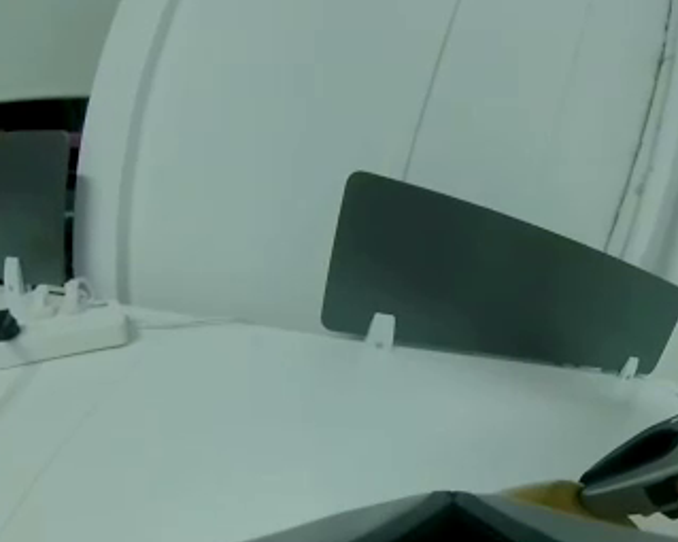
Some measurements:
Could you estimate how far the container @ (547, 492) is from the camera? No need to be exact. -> About 17 cm from the camera.
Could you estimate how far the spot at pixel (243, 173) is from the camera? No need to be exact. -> About 56 cm from the camera.
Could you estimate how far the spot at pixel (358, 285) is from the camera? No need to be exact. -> About 48 cm from the camera.
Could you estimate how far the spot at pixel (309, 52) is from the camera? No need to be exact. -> About 53 cm from the camera.
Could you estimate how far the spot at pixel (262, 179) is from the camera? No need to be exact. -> About 57 cm from the camera.
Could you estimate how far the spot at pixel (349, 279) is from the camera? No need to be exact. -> About 48 cm from the camera.
